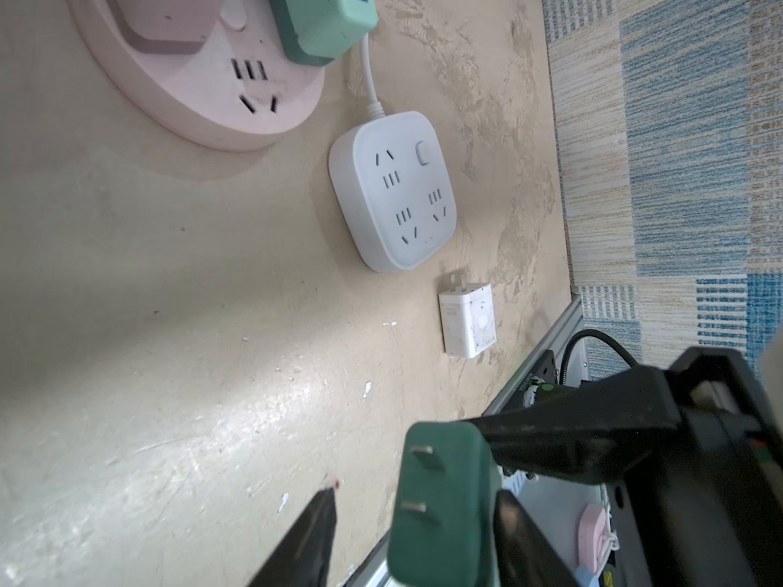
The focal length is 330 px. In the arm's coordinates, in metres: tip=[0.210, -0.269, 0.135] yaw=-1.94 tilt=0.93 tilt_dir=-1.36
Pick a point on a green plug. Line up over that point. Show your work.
Green plug: pixel (442, 549)
Spot straight below the gripper: (238, 384)
Gap right in the image ≈ -0.001 m
Gap up in the image ≈ -0.015 m
Image right, in the arm's axes = (cos(yaw), sin(yaw)) = (cos(-1.94), sin(-1.94)) = (-0.361, -0.933)
Image up, in the arm's axes = (-sin(yaw), cos(yaw)) = (0.933, -0.361)
Move = gap right × image right + gap up × image up = -0.001 × (-0.361, -0.933) + (-0.015) × (0.933, -0.361) = (-0.014, 0.006) m
Target = tip + move = (0.210, -0.269) + (-0.014, 0.006) = (0.196, -0.263) m
Length of the move = √((-0.014)² + 0.006²) = 0.015 m
Lined up already (within 0.02 m)? 0.015 < 0.02, so yes
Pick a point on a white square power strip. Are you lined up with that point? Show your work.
White square power strip: pixel (390, 178)
Spot straight below the gripper: (238, 384)
Gap right in the image ≈ 0.087 m
Gap up in the image ≈ 0.117 m
Image right, in the arm's axes = (cos(yaw), sin(yaw)) = (cos(-1.94), sin(-1.94)) = (-0.361, -0.933)
Image up, in the arm's axes = (-sin(yaw), cos(yaw)) = (0.933, -0.361)
Move = gap right × image right + gap up × image up = 0.087 × (-0.361, -0.933) + 0.117 × (0.933, -0.361) = (0.078, -0.123) m
Target = tip + move = (0.210, -0.269) + (0.078, -0.123) = (0.288, -0.392) m
Length of the move = √(0.078² + (-0.123)²) = 0.146 m
Lined up (within 0.02 m)? 0.146 ≥ 0.02, so no
